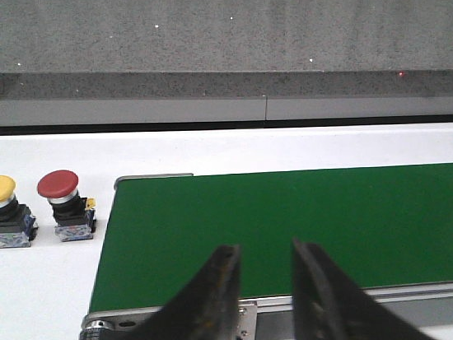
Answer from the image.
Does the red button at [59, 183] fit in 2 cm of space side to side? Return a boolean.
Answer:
False
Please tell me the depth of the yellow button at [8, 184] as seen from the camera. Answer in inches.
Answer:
15.8
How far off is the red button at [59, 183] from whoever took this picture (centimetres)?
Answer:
40.4
